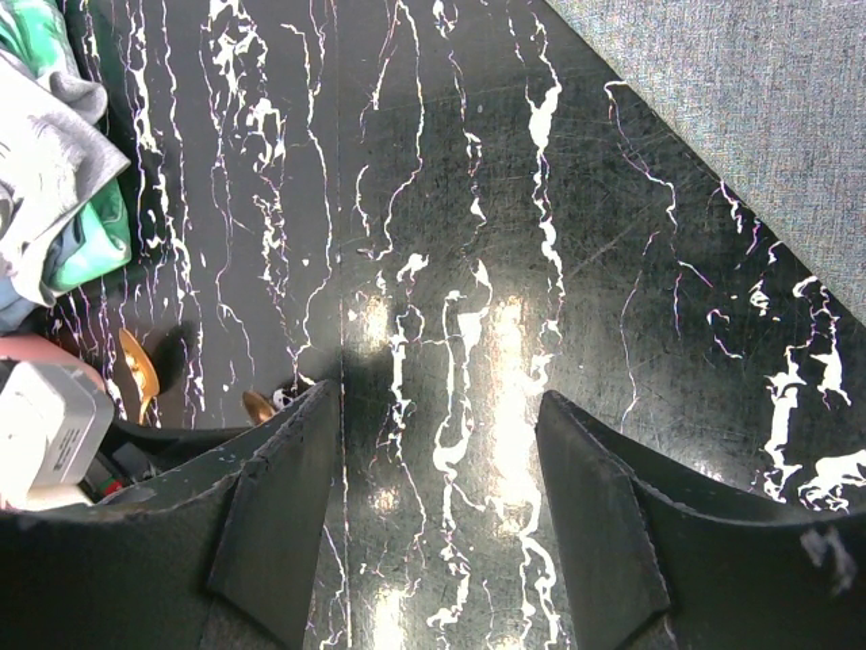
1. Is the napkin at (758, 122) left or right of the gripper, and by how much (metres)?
right by 0.125 metres
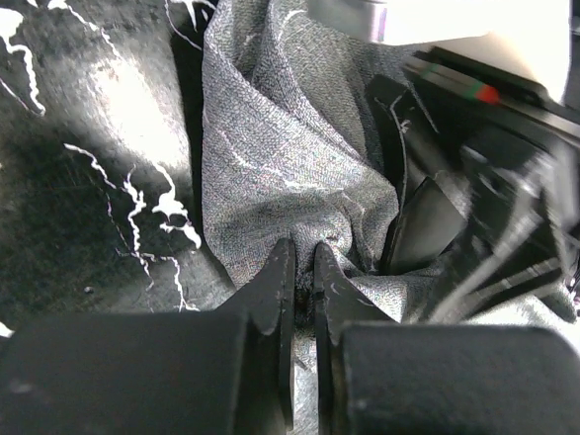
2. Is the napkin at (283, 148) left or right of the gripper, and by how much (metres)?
left by 0.009 metres
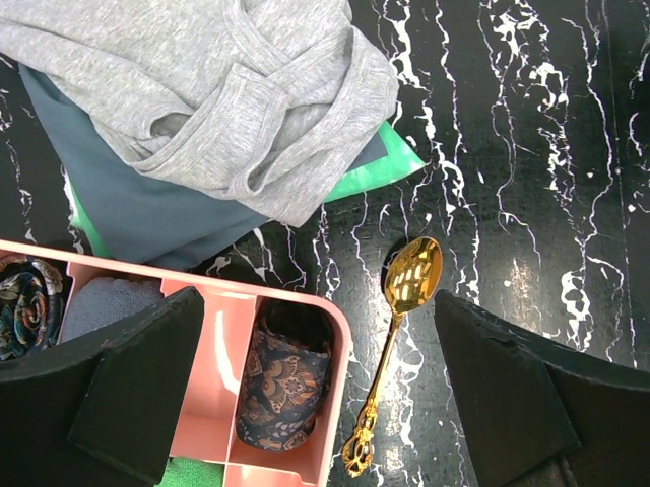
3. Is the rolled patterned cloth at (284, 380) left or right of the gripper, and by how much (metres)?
left by 0.023 metres
